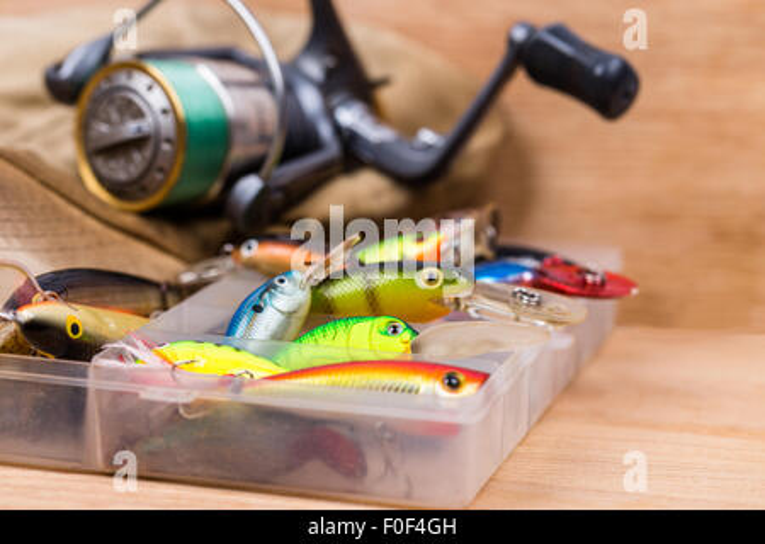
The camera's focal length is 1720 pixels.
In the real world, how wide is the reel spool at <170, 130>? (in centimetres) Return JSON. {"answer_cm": 5.5}
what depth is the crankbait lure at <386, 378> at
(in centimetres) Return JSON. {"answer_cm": 49.8}
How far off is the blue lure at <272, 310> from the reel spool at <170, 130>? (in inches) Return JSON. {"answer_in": 4.5}
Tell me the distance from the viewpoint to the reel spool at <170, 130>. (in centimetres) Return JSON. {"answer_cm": 62.9}
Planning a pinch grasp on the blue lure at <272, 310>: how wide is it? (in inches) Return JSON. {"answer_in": 0.8}
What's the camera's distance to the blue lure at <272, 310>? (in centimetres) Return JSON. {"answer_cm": 54.4}
